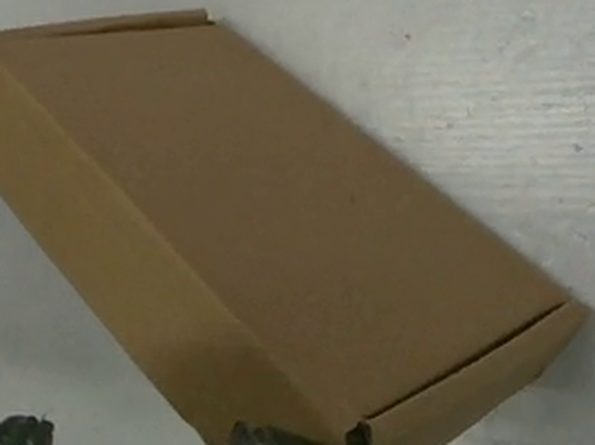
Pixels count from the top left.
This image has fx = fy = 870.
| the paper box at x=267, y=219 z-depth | 181 mm. |
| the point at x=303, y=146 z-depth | 213 mm. |
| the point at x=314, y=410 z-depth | 143 mm. |
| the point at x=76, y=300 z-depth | 283 mm. |
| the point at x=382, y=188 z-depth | 212 mm. |
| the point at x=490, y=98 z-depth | 219 mm. |
